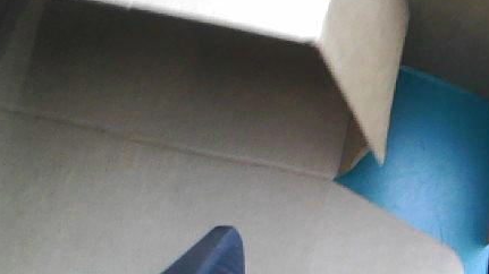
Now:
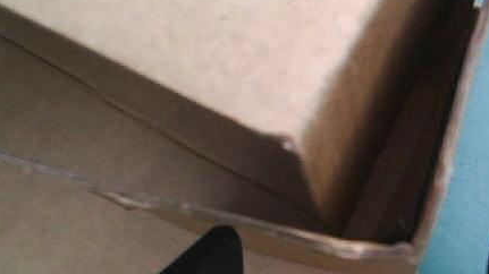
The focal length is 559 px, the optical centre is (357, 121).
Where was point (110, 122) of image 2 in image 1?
[149, 143]
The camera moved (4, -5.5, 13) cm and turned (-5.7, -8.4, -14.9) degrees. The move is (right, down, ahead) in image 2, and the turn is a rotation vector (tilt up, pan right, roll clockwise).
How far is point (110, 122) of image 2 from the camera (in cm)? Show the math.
Same point in image 1: (149, 143)
Lens distortion: small
With the camera's turn undone = (149, 143) rotated by (5.7, 8.4, 14.9) degrees = (245, 46)
Parallax in x = 245 - 110 = 135 px
Pixels from centre = 245 - 357 = -112 px
Depth = (focal length * move right - pixels from centre * move ahead) / parallax = (559 * 4 - (-112) * 13) / 135 = (2236 - (-1456)) / 135 = 3692 / 135 = 27.3 cm
